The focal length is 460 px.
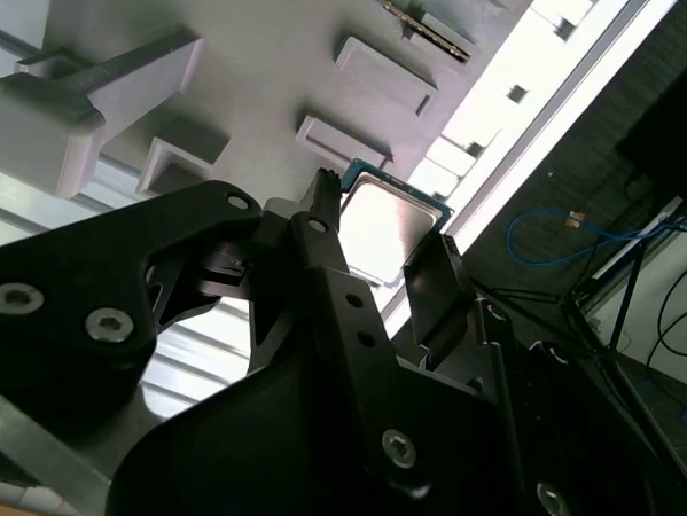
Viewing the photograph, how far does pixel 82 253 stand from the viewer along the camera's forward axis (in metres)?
0.07

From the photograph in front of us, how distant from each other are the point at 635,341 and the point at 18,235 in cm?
153.5

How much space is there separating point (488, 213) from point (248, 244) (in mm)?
235

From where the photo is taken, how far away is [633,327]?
4.307ft

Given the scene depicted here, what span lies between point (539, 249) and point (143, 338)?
1406 millimetres

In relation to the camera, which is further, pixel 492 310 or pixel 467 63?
pixel 467 63

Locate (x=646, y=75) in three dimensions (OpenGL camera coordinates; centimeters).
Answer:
(71.7, 43.3, -105.1)

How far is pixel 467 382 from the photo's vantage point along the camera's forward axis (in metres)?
0.10

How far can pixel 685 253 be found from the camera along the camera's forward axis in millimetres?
1163

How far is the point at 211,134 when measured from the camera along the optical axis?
0.27 m

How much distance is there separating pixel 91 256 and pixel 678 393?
2.00 meters

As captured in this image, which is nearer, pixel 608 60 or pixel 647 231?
pixel 608 60

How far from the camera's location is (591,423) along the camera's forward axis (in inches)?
3.82

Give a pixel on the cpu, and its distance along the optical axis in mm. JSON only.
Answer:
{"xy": [387, 224], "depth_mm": 149}

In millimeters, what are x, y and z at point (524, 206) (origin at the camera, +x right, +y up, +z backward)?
(507, 143, -1258)

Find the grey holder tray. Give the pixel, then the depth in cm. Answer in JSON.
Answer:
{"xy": [271, 63], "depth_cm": 25.0}

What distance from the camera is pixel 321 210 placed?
0.12m

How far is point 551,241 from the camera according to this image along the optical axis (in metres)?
1.32

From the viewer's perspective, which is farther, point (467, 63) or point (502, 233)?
point (502, 233)
